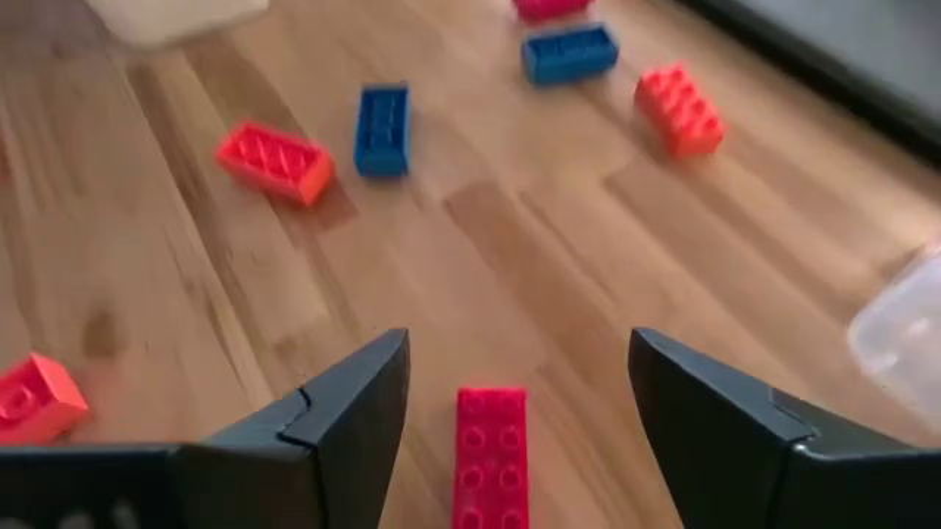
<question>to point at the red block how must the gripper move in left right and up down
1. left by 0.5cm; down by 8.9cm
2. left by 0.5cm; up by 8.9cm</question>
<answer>1. left by 0.5cm; down by 8.9cm</answer>
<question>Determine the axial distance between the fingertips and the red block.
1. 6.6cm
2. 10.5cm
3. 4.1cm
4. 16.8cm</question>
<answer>1. 6.6cm</answer>
